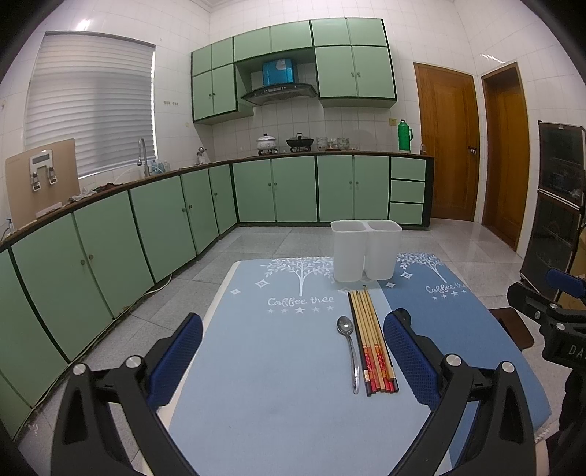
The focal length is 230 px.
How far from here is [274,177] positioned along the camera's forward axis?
2.268m

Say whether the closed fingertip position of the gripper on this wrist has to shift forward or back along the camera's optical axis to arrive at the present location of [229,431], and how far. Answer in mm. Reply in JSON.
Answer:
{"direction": "forward", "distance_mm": 70}

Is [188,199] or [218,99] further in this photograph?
[218,99]

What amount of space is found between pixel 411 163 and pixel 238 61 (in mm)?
2199

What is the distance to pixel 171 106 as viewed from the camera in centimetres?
187.2

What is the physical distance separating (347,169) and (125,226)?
194.3 cm

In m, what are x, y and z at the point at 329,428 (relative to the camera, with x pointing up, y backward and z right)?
(-0.215, -0.202, 0.044)

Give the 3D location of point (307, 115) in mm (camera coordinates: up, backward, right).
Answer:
(1606, -2373, 180)

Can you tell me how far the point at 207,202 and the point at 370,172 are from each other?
5.150ft

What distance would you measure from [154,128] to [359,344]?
2.509 m

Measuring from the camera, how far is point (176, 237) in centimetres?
156.4

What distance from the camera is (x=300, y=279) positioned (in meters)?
0.519

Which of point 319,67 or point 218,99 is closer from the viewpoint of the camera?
point 319,67

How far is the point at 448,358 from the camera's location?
6.3 cm

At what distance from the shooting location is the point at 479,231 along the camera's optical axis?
2006mm

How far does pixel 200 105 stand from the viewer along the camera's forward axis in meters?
2.161

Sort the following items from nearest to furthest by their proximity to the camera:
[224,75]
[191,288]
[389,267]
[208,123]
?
[389,267], [191,288], [224,75], [208,123]

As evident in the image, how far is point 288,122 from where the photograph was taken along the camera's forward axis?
2455 millimetres

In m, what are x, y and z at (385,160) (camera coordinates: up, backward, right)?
(0.853, -1.913, 0.894)

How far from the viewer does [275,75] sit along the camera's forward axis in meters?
1.976

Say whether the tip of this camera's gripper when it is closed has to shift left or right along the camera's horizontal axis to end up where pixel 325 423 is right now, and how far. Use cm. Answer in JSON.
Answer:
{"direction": "right", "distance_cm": 3.9}

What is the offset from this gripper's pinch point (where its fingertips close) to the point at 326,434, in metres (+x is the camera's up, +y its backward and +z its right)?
(-0.184, -0.064, 0.040)

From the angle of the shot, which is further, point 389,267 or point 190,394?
point 389,267

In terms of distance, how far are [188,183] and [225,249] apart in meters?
0.696

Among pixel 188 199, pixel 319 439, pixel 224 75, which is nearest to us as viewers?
pixel 319 439

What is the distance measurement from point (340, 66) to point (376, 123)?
832 millimetres

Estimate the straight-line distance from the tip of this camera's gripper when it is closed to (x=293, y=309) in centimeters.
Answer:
30.3
